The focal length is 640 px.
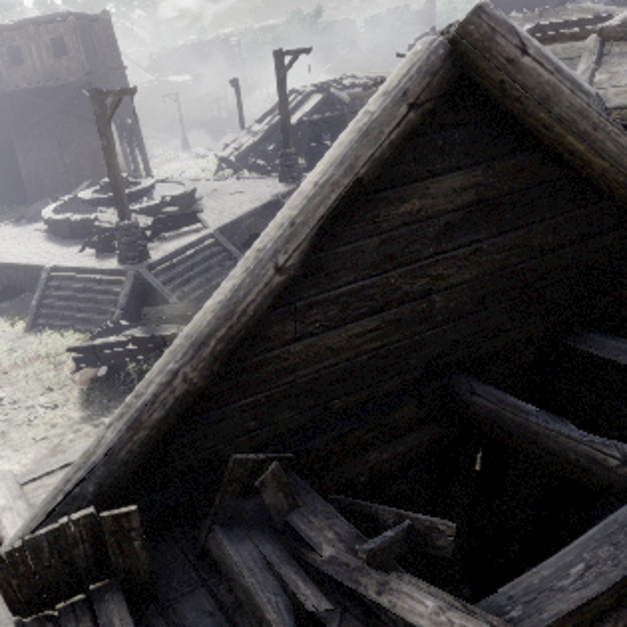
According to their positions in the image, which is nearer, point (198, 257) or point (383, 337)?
point (383, 337)

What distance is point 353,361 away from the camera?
6.04 meters

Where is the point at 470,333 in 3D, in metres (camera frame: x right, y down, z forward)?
(1.53, 0.24, 6.77)

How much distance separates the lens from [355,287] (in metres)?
5.83

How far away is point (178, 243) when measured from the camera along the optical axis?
67.5 feet

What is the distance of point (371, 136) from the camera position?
17.2ft

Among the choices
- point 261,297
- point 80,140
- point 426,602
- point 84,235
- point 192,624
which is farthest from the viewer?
point 80,140

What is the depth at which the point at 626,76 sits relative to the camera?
14.7 metres

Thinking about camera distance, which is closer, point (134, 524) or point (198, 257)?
point (134, 524)

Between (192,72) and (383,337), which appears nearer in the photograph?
(383,337)

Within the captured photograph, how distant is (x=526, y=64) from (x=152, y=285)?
46.7 ft

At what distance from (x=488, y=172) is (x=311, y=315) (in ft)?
6.92

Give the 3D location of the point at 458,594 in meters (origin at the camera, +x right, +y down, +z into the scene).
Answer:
(1.72, 3.37, 7.56)

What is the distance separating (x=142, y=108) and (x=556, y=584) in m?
73.1

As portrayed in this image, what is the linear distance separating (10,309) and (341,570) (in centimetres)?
2014

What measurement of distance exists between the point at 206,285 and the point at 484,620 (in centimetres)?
1686

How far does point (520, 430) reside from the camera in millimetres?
5872

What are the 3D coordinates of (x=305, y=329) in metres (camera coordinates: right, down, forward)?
(-0.09, 0.16, 5.65)

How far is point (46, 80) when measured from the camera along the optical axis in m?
36.8

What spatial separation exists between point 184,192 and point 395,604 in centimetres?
2179

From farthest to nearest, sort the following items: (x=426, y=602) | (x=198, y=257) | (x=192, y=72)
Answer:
(x=192, y=72), (x=198, y=257), (x=426, y=602)

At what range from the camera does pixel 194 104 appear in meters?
77.1

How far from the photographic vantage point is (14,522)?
17.3ft
